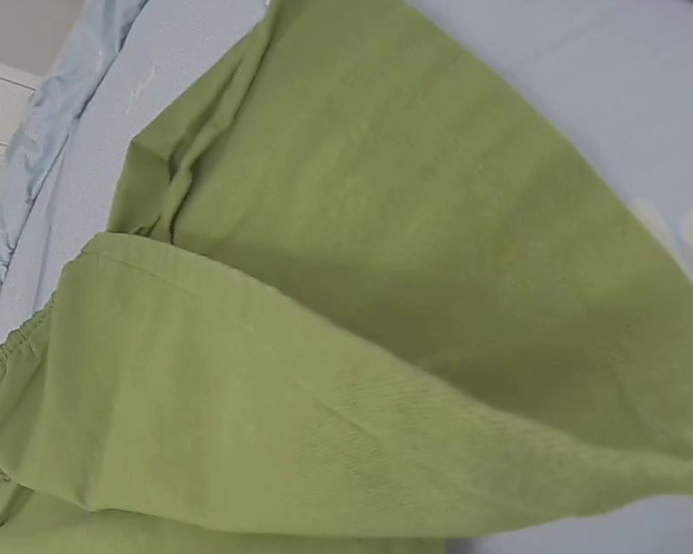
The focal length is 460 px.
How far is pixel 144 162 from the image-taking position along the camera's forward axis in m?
0.248

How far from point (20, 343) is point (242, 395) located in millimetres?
299

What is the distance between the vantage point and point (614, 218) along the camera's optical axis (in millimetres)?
94

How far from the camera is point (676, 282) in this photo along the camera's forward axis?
80 mm

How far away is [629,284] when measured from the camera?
8.7cm

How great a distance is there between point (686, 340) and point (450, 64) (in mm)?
104

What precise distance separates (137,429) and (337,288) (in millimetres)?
112

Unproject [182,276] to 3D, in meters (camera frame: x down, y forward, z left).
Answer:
(-0.002, 0.178, 0.065)

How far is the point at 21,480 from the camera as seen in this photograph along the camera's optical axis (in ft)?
0.746

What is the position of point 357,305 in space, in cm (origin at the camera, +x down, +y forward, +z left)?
(0.8, 13.5, -0.3)

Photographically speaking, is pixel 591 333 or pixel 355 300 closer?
pixel 591 333

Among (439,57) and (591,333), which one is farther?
(439,57)

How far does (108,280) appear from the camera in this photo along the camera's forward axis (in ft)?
0.772

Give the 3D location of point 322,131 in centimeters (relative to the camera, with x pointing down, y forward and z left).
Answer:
(-5.3, 17.0, 0.9)

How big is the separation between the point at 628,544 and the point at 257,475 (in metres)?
0.097

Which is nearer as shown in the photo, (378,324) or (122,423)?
(378,324)

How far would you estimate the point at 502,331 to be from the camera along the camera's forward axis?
0.103m

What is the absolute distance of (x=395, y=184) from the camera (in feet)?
0.452

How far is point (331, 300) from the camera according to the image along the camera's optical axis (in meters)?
0.143

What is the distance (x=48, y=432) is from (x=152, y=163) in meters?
0.162

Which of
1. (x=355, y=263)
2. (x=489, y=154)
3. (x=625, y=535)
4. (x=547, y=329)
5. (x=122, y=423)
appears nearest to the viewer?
(x=625, y=535)

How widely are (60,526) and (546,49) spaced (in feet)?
1.030

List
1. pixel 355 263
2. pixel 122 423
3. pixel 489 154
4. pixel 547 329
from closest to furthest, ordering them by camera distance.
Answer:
pixel 547 329, pixel 489 154, pixel 355 263, pixel 122 423
